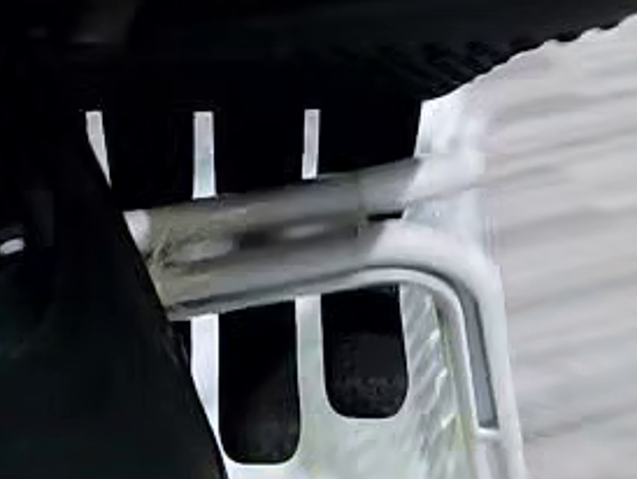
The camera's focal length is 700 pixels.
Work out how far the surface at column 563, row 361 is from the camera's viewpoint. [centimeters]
73.3 centimeters
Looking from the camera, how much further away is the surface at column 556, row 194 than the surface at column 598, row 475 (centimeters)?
20.4 centimeters
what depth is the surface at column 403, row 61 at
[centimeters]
6.8 centimeters
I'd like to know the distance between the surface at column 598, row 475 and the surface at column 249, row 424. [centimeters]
63.7 centimeters
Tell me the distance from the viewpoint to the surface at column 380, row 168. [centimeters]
9.8 centimeters
